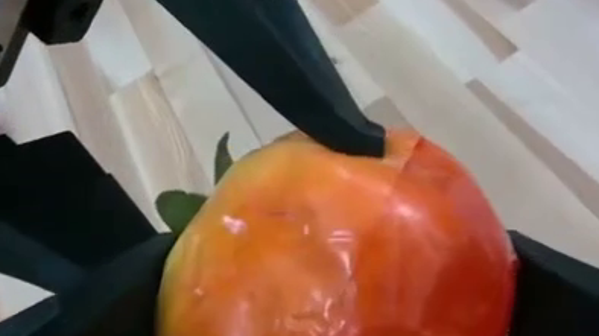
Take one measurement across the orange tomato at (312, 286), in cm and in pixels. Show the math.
Real size: about 5.9 cm
Opposite edges: (161, 286), (513, 286)
Apparent size = 513 - 161 = 352 px
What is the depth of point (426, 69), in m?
0.340
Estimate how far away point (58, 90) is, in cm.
43.7
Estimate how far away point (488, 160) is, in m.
0.298
